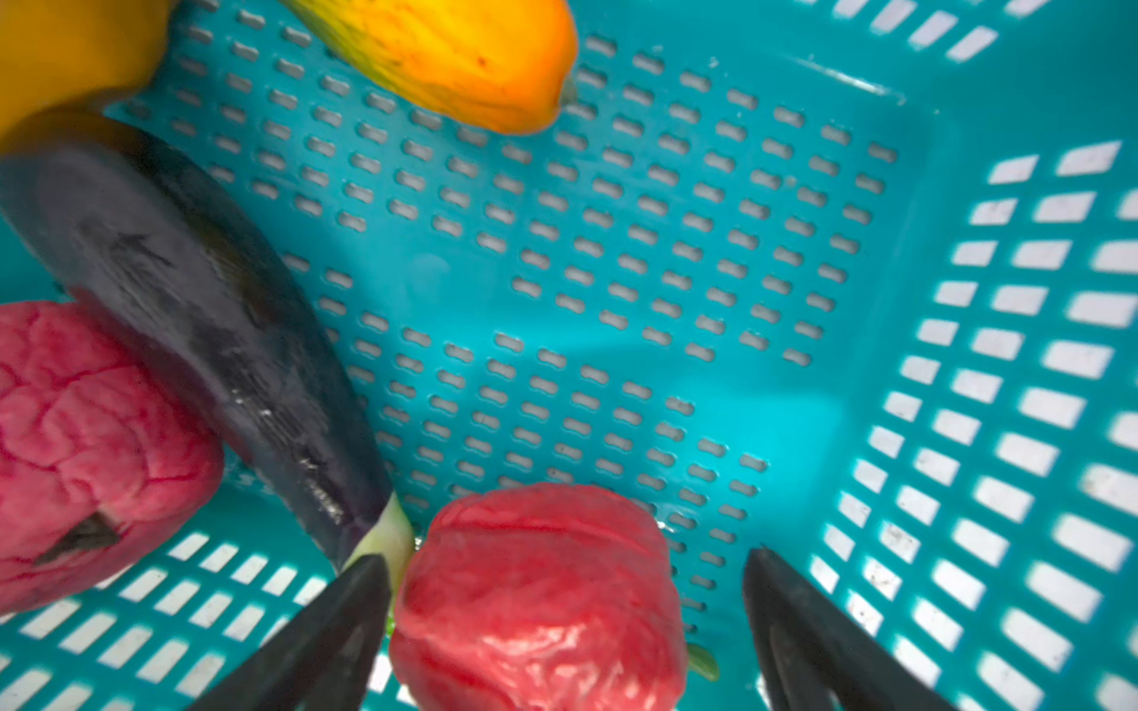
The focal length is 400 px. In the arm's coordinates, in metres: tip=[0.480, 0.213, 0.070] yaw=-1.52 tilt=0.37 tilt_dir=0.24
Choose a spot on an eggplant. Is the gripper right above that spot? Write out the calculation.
Eggplant: pixel (197, 321)
Spot straight below the gripper: (561, 541)
Gap right in the picture ~ -0.086 m
Gap up in the picture ~ 0.055 m
Picture right, in the arm's axes = (cos(yaw), sin(yaw)) = (cos(-1.52), sin(-1.52)) = (0.051, -0.999)
Picture up, in the arm's axes = (-sin(yaw), cos(yaw)) = (0.999, 0.051)
Move = gap right * picture right + gap up * picture up = -0.086 * (0.051, -0.999) + 0.055 * (0.999, 0.051) = (0.051, 0.089) m
Goal = tip + move = (0.480, 0.213) + (0.051, 0.089) = (0.531, 0.302) m
Length of the move = sqrt(0.051**2 + 0.089**2) = 0.103 m
Lined up (within 0.02 m)? 0.103 >= 0.02, so no
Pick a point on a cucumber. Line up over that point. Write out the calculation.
Cucumber: pixel (454, 54)
Spot straight below the gripper: (561, 541)
Gap right in the picture ~ -0.022 m
Gap up in the picture ~ 0.108 m
Picture right, in the arm's axes = (cos(yaw), sin(yaw)) = (cos(-1.52), sin(-1.52)) = (0.051, -0.999)
Picture up, in the arm's axes = (-sin(yaw), cos(yaw)) = (0.999, 0.051)
Move = gap right * picture right + gap up * picture up = -0.022 * (0.051, -0.999) + 0.108 * (0.999, 0.051) = (0.107, 0.027) m
Goal = tip + move = (0.480, 0.213) + (0.107, 0.027) = (0.587, 0.240) m
Length of the move = sqrt(0.107**2 + 0.027**2) = 0.110 m
Lined up already (within 0.02 m)? 0.110 >= 0.02, so no
